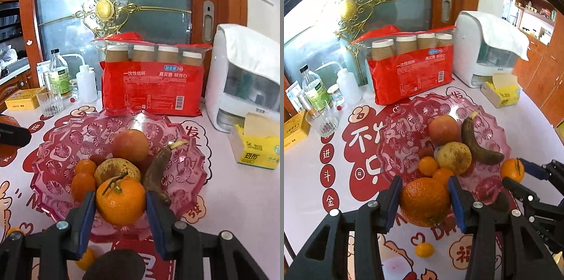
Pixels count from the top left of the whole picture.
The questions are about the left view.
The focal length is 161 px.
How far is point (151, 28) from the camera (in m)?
0.415
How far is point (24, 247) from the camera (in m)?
0.061
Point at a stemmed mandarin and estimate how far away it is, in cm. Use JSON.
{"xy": [120, 200], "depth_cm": 10.4}
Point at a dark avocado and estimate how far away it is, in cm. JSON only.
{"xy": [114, 271], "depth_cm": 14.0}
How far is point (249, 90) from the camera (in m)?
0.278
